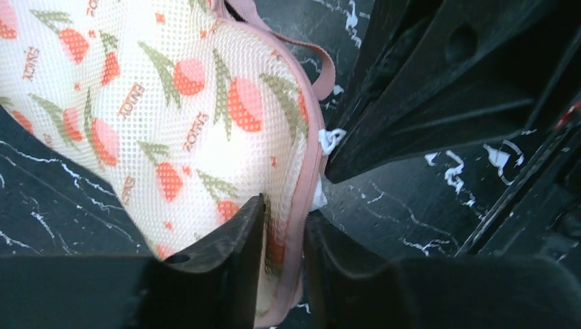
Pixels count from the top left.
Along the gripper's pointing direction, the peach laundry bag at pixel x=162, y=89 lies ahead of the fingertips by 0.061 m.
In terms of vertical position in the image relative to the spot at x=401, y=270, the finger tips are further up.
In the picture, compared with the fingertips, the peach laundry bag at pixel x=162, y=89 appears higher.
